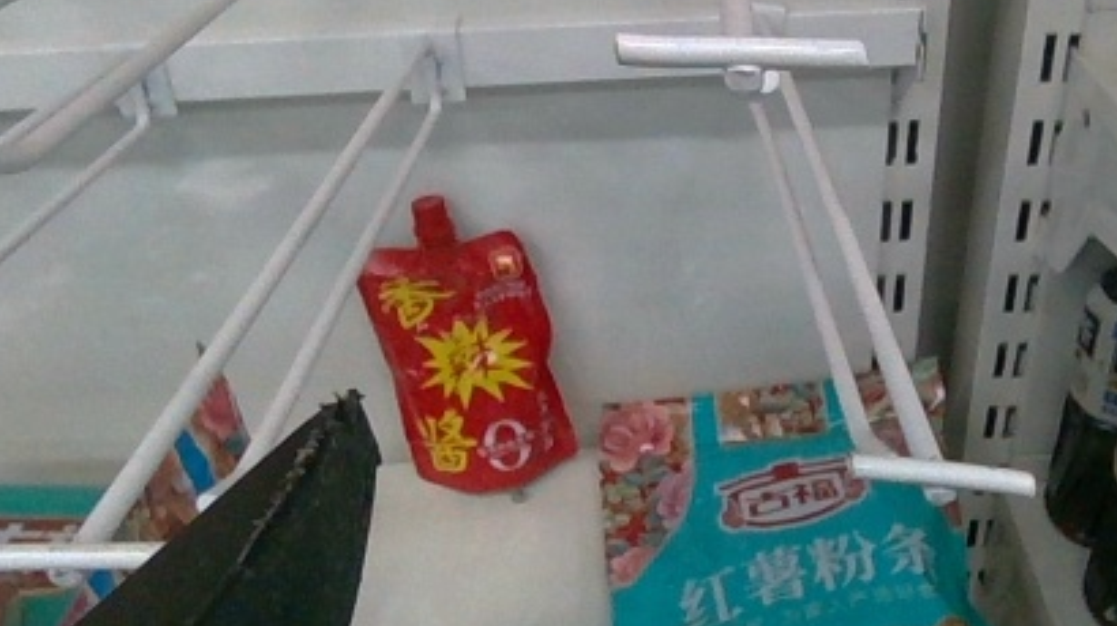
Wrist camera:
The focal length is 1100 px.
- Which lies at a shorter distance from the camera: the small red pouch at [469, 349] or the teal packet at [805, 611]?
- The teal packet is in front.
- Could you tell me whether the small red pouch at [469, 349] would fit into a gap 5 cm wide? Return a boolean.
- False
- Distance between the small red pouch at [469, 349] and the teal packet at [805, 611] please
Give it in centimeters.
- ~22.5 cm
